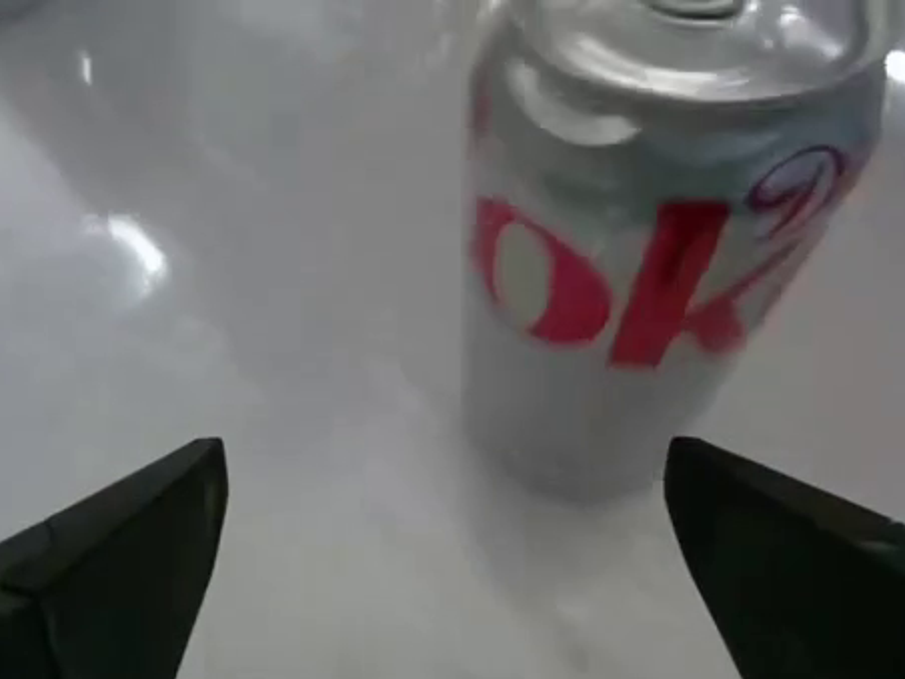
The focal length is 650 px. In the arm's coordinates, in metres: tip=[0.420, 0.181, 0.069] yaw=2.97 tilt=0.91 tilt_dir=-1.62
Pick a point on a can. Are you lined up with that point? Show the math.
Can: at (673, 117)
Going straight down, the gripper lands at: (480, 577)
Gap right in the image ≈ 0.035 m
Gap up in the image ≈ 0.039 m
Image right, in the arm's axes = (cos(yaw), sin(yaw)) = (cos(2.97), sin(2.97)) = (-0.985, 0.171)
Image up, in the arm's axes = (-sin(yaw), cos(yaw)) = (-0.171, -0.985)
Move = gap right × image right + gap up × image up = 0.035 × (-0.985, 0.171) + 0.039 × (-0.171, -0.985) = (-0.041, -0.032) m
Target = tip + move = (0.420, 0.181) + (-0.041, -0.032) = (0.379, 0.149) m
Length of the move = √((-0.041)² + (-0.032)²) = 0.052 m
Lined up (within 0.02 m)? 0.052 ≥ 0.02, so no
